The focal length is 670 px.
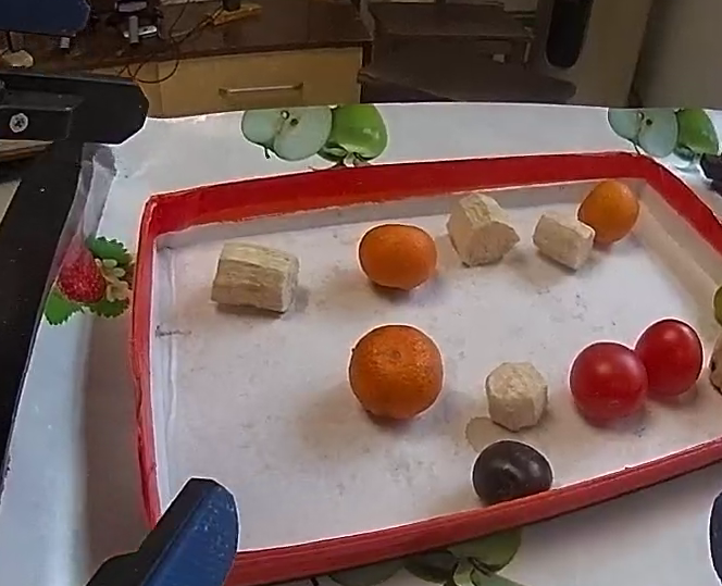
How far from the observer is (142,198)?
0.37 m

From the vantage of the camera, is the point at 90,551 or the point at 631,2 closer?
the point at 90,551

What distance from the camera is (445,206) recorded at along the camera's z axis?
37.1 centimetres

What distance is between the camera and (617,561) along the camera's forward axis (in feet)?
0.69

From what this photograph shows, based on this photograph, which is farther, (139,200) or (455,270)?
(139,200)

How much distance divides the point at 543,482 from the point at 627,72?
6.815 ft

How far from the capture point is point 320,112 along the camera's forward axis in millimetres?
422

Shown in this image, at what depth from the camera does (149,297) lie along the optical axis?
0.29m

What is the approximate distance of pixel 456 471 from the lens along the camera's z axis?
0.795 feet

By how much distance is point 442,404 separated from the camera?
10.50 inches

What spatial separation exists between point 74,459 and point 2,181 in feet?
5.91

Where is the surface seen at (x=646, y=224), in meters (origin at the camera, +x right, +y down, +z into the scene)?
(0.168, -0.042, 0.371)

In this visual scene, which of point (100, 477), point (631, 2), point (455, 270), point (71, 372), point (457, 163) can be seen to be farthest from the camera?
point (631, 2)

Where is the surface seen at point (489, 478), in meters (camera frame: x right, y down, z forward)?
(0.043, 0.064, 0.221)

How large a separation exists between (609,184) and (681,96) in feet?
6.27

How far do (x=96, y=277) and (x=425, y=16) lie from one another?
57.96 inches

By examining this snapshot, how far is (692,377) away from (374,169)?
0.19m

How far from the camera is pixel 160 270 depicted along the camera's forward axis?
32.7 cm

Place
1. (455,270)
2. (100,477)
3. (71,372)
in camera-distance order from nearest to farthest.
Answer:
(100,477) → (71,372) → (455,270)

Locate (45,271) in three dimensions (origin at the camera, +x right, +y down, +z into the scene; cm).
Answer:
(-14.2, -1.0, 27.7)

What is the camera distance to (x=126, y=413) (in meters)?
0.26

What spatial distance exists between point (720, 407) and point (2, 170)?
2.00m
